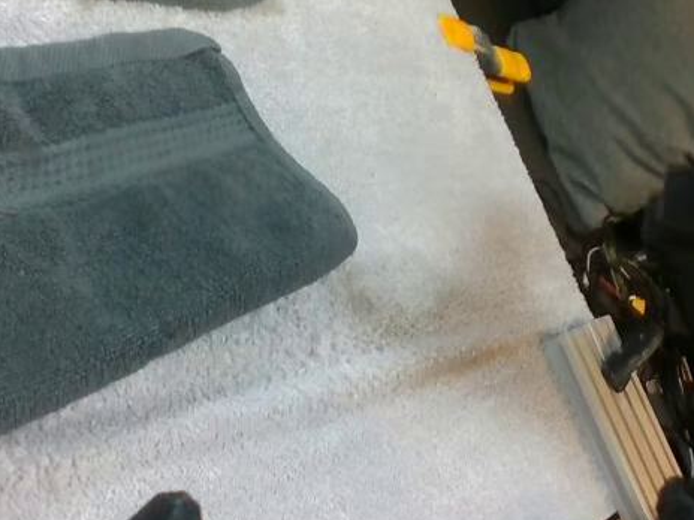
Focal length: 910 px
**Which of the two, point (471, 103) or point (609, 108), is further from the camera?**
point (609, 108)

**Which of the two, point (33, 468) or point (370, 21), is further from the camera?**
point (370, 21)

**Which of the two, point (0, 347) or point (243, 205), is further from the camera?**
point (243, 205)

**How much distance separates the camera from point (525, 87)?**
129 centimetres

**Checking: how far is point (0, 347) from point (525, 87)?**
106 centimetres

